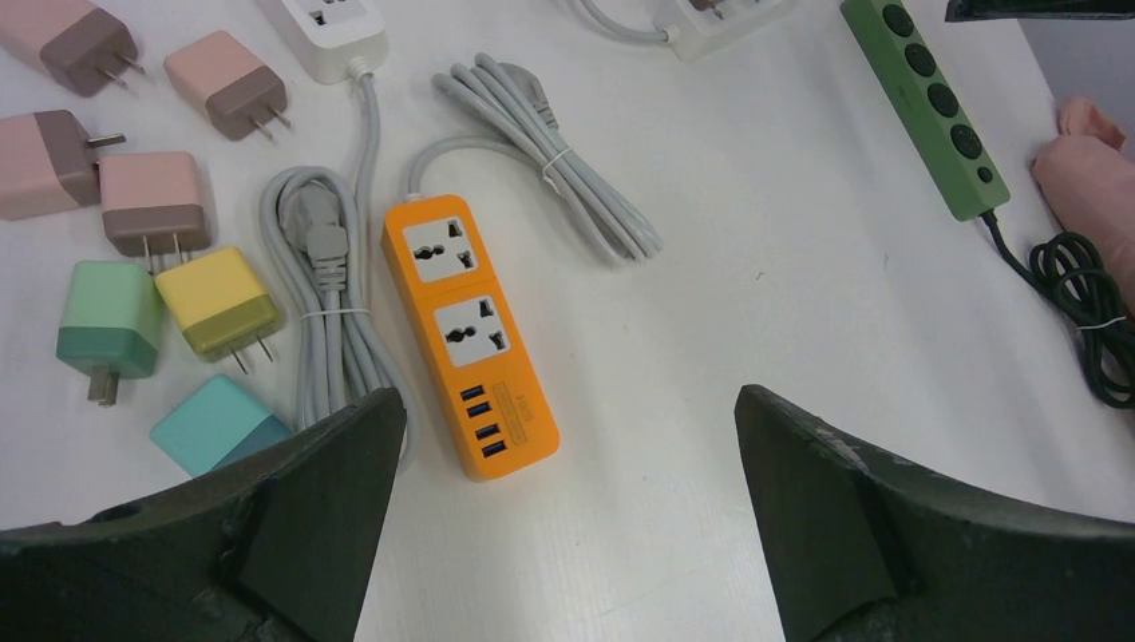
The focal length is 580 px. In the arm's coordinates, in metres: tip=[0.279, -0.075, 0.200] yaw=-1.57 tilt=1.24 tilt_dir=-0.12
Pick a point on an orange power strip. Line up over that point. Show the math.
Orange power strip: at (494, 404)
Spot straight below the gripper: (471, 461)
Gap right in the image ≈ 0.011 m
Gap up in the image ≈ 0.030 m
Image right, in the arm's axes = (cos(yaw), sin(yaw)) = (cos(-1.57), sin(-1.57)) = (0.001, -1.000)
Image up, in the arm's axes = (-sin(yaw), cos(yaw)) = (1.000, 0.001)
Move = gap right * image right + gap up * image up = 0.011 * (0.001, -1.000) + 0.030 * (1.000, 0.001) = (0.030, -0.011) m
Target = tip + move = (0.279, -0.075) + (0.030, -0.011) = (0.309, -0.086) m
Length of the move = sqrt(0.030^2 + (-0.011)^2) = 0.032 m
Lined up before the move (within 0.02 m)? 0.032 >= 0.02, so no
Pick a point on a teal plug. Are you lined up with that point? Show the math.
Teal plug: at (107, 341)
Spot straight below the gripper: (471, 461)
Gap right in the image ≈ -0.160 m
Gap up in the image ≈ 0.044 m
Image right, in the arm's axes = (cos(yaw), sin(yaw)) = (cos(-1.57), sin(-1.57)) = (0.001, -1.000)
Image up, in the arm's axes = (-sin(yaw), cos(yaw)) = (1.000, 0.001)
Move = gap right * image right + gap up * image up = -0.160 * (0.001, -1.000) + 0.044 * (1.000, 0.001) = (0.044, 0.160) m
Target = tip + move = (0.279, -0.075) + (0.044, 0.160) = (0.323, 0.085) m
Length of the move = sqrt(0.044^2 + 0.160^2) = 0.166 m
Lined up (within 0.02 m)? 0.166 >= 0.02, so no
